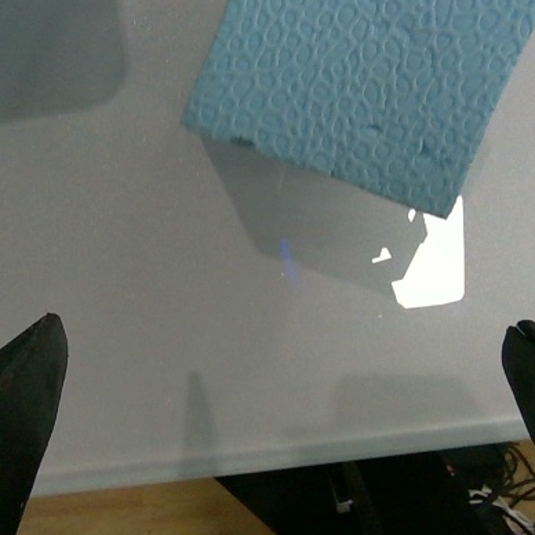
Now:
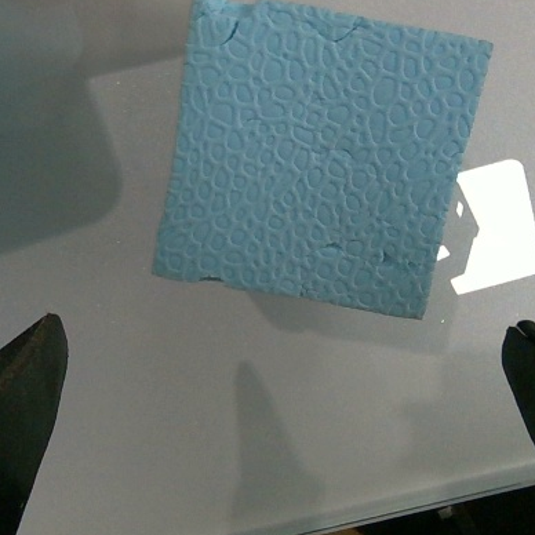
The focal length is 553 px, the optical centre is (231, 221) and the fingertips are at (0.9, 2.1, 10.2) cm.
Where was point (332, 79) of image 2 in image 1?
out of view
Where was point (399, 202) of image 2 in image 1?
[448, 93]
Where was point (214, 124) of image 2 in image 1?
out of view
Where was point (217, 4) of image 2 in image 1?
out of view
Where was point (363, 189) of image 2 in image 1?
[415, 73]
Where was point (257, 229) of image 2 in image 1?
[300, 95]
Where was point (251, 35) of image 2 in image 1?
out of view
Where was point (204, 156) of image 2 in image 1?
[262, 5]
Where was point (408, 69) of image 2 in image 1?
out of view
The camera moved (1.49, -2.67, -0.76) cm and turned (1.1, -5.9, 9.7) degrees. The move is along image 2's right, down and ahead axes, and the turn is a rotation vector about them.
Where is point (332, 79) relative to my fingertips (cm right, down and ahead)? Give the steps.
Same point in image 1: out of view, so can't triangulate
Depth by eye: about 10.7 cm
Right of the camera = (x - centre x) * depth / focal length = (332 - 231) * 10.7 / 553 = 2.0 cm
Down from the camera = (y - centre y) * depth / focal length = (79 - 221) * 10.7 / 553 = -2.7 cm
Offset = (right, down, depth) - fingertips = (2.0, -2.7, 10.7) - (0.9, 2.1, 10.2) = (1.1, -4.8, 0.5) cm
Between the fingers? no
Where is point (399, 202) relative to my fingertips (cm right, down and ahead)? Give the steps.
Same point in image 1: (448, 93)
Lens distortion: small
Without the rotation = (448, 93) rotated by (-1.1, 5.9, -9.7) degrees = (490, 58)
Disparity in y = 58 - 202 = -144 px
Pixels from centre = 58 - 221 = -163 px
Depth = (focal length * move down - pixels from centre * move ahead) / disparity = (553 * (-2.67) - (-163) * (-0.76)) / (-144) = (-1476.51 - 123.88) / (-144) = -1600.39 / (-144) = 11.1 cm
Right of the camera = (x - centre x) * depth / focal length = (399 - 231) * 11.1 / 553 = 3.4 cm
Down from the camera = (y - centre y) * depth / focal length = (202 - 221) * 11.1 / 553 = -0.4 cm
Offset = (right, down, depth) - fingertips = (3.4, -0.4, 11.1) - (0.9, 2.1, 10.2) = (2.5, -2.5, 0.9) cm
Between the fingers? no
